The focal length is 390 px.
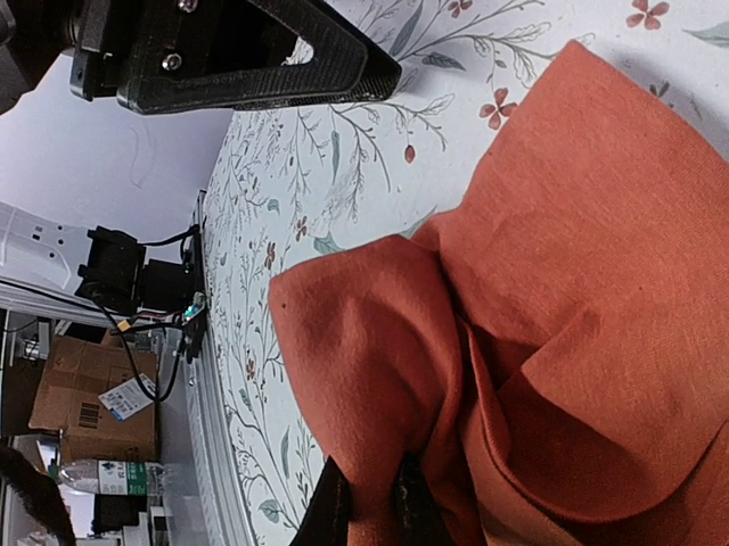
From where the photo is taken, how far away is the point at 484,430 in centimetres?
7.9

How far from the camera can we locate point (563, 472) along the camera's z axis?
6.6 cm

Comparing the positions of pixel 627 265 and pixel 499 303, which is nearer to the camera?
pixel 627 265

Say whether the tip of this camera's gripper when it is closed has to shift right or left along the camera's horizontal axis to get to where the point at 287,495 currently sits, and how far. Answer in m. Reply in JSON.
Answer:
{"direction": "left", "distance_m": 0.042}

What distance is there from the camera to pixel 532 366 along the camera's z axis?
79 millimetres

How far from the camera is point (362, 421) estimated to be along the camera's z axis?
0.270ft

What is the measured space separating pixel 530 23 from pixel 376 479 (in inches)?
5.37

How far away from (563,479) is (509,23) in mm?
133

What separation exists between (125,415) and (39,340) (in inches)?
13.24

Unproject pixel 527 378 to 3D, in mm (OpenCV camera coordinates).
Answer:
(36, 24, 79)

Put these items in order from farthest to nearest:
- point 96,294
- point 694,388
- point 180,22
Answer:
1. point 96,294
2. point 180,22
3. point 694,388

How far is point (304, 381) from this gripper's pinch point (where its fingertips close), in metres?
0.030

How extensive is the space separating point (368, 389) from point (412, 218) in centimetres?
6.7

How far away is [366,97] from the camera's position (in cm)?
13.8

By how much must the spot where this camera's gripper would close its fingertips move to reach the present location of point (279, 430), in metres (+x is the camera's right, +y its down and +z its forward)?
(-0.048, 0.034, 0.101)

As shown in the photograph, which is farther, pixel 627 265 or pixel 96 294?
pixel 96 294

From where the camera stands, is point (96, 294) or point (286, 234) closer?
point (286, 234)

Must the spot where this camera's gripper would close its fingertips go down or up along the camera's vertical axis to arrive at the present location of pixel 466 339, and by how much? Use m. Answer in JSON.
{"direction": "up", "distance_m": 0.035}

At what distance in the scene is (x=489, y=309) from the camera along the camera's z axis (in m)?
0.093

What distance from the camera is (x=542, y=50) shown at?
9.5 cm

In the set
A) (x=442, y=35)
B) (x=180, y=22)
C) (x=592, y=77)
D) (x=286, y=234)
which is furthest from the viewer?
(x=286, y=234)

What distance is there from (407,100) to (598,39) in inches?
3.31

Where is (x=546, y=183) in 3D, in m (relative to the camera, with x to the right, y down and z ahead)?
(0.042, -0.020, 0.083)

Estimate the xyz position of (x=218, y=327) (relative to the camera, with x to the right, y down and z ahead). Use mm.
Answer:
(-135, 52, 334)

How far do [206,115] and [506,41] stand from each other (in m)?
0.542

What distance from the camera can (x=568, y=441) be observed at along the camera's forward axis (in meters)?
0.068

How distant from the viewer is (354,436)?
8.1 cm
